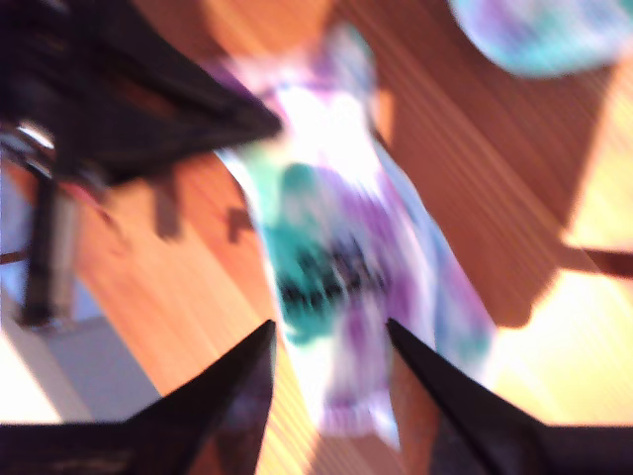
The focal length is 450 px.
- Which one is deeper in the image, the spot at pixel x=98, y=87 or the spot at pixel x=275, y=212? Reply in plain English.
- As for the spot at pixel x=275, y=212 and the spot at pixel x=98, y=87, the farther away is the spot at pixel x=275, y=212.
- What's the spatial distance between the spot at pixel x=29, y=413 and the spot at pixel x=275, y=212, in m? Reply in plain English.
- A straight line from the spot at pixel x=29, y=413 to the spot at pixel x=275, y=212 would be 0.231 meters long.
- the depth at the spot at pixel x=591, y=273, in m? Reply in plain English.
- The spot at pixel x=591, y=273 sits 0.181 meters from the camera.
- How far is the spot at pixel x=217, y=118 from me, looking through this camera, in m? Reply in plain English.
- The range from the camera to the spot at pixel x=217, y=118 is 0.188 meters.
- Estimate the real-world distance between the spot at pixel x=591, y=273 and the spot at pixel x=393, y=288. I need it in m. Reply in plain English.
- The spot at pixel x=393, y=288 lies at a distance from the spot at pixel x=591, y=273 of about 0.079 meters.
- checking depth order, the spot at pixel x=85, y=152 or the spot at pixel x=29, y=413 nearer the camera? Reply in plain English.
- Of the spot at pixel x=29, y=413 and the spot at pixel x=85, y=152, the one nearer the lens is the spot at pixel x=85, y=152.
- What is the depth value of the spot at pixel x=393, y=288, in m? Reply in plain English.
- From the lens, the spot at pixel x=393, y=288 is about 0.186 meters away.
